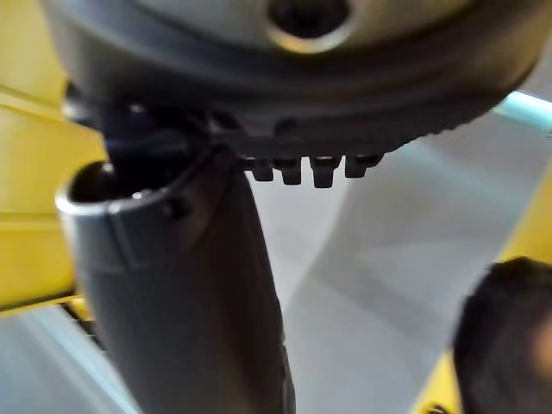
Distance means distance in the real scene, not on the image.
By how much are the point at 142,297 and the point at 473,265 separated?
150 millimetres

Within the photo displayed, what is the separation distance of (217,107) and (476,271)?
0.146 m

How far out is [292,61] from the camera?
4.8 cm

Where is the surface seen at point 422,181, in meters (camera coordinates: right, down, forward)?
(0.077, -0.017, 0.143)

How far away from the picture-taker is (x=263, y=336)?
77 millimetres

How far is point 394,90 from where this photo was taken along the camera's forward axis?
5.2 cm

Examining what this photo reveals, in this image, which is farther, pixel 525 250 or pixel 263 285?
pixel 525 250

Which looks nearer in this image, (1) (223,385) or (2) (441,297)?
(1) (223,385)

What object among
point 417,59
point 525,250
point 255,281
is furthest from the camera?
point 525,250

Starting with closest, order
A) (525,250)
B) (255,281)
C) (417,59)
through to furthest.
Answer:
(417,59)
(255,281)
(525,250)

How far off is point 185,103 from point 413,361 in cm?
13.8

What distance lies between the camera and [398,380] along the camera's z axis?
124mm

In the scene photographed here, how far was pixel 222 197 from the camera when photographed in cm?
5.8

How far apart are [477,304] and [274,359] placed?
3.31 inches

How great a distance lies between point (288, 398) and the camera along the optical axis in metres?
0.098

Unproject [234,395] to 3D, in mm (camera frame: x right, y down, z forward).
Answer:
(-12, 48, 68)

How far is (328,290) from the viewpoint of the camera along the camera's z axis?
0.534 ft

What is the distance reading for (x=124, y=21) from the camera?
0.142 feet

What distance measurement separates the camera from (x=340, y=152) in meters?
0.074

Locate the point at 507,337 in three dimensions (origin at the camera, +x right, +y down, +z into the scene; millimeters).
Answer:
(61, 34, 69)

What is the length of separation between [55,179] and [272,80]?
19.4 cm

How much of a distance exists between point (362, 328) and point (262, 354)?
0.096m
